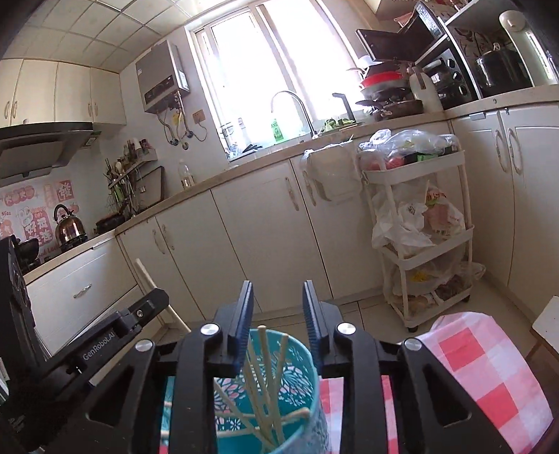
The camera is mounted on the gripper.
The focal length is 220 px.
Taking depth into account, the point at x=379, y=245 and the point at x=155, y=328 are 137.1 centimetres apart.
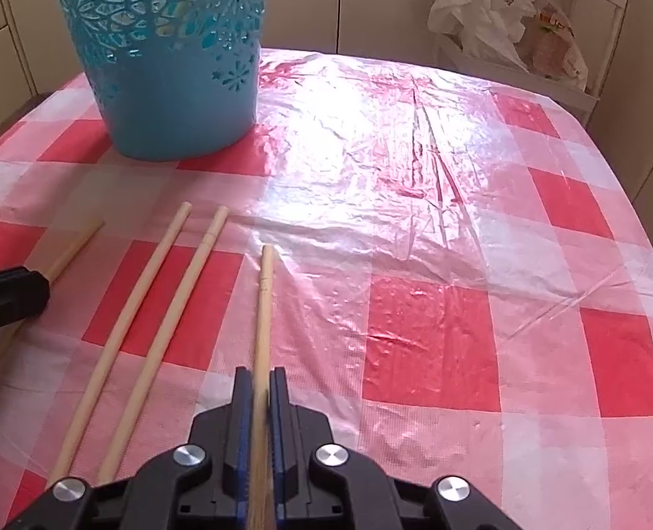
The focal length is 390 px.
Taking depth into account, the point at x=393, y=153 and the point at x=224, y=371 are 16.2 centimetres apart.
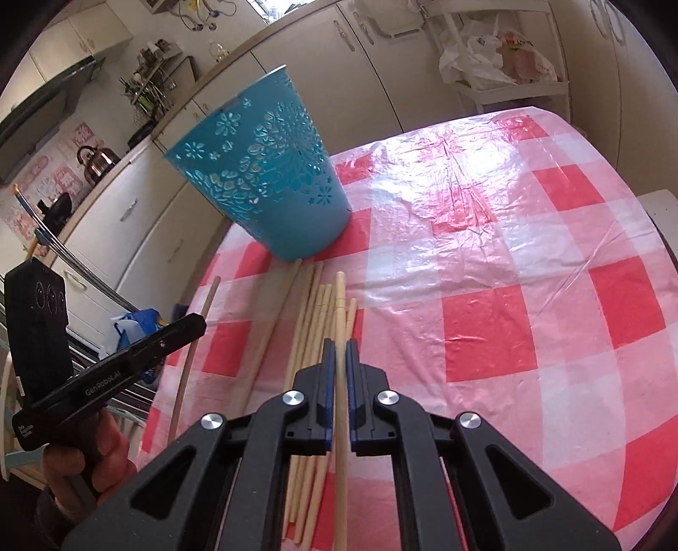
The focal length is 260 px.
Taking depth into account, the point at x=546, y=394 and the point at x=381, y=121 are 104.0 centimetres apart.
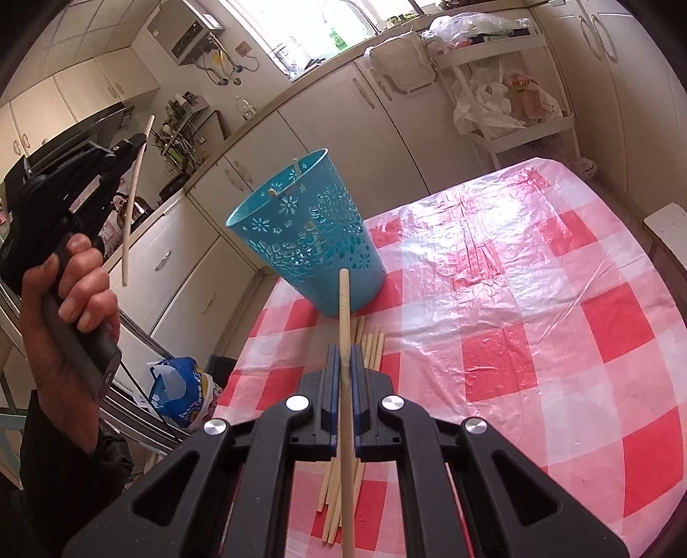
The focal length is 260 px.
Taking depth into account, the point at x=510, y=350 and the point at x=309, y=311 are 24.7 centimetres apart.
